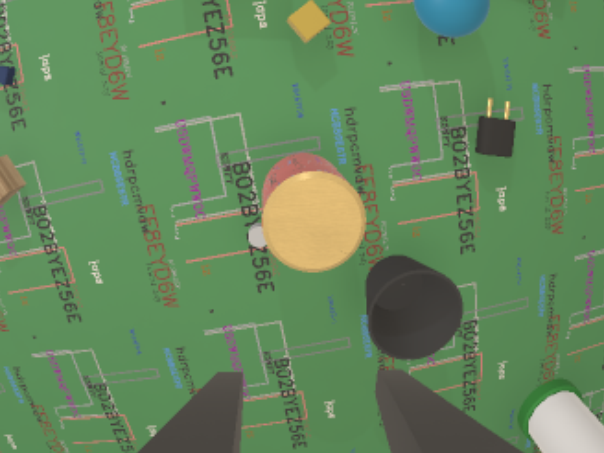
The distance of the cup at 411,308 from the charger at 496,133 is about 18.9 centimetres.
The surface at 291,10 appears at a camera distance of 39.6 centimetres.
The camera is separated from the surface at 420,74 by 41.9 centimetres.
The depth offset of the cap at 256,236 relative to the can at 310,214 is 10.2 centimetres.
From the cap at 256,236 to the can at 310,214 it is 11.3 centimetres.
Seen from the camera, the cube at 308,21 lies at a depth of 37.6 centimetres.
